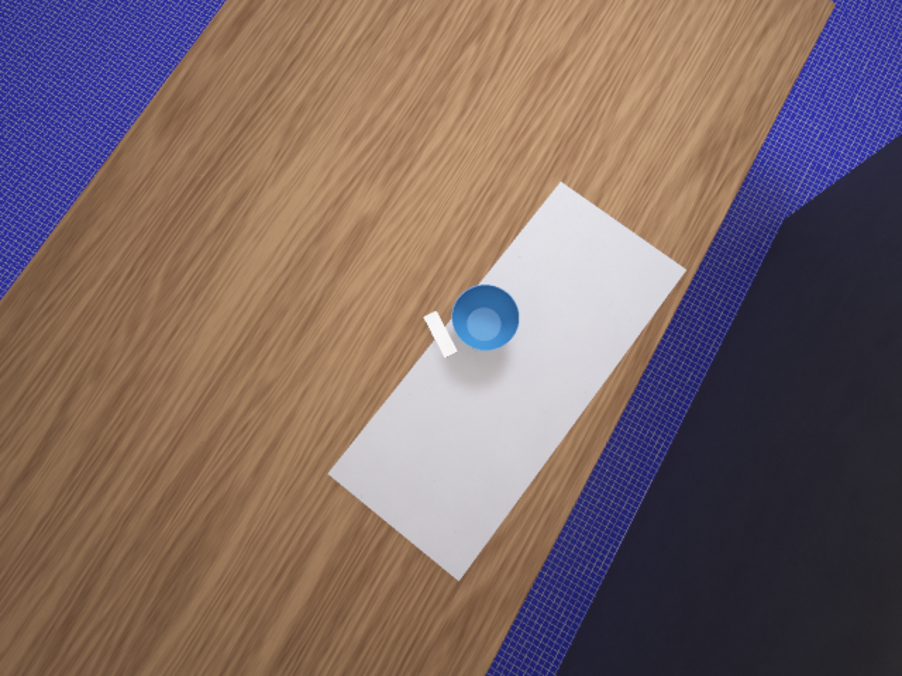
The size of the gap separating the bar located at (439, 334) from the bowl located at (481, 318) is 2.3 centimetres.
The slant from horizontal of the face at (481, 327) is 0°.
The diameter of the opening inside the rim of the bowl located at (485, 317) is 9.5 centimetres.
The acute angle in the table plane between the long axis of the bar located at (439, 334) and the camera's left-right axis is 63°.
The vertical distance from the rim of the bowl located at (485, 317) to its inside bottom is 4.5 centimetres.
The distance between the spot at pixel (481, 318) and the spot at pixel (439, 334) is 6.8 centimetres.
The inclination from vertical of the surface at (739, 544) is 0°.
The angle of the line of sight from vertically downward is 12°.
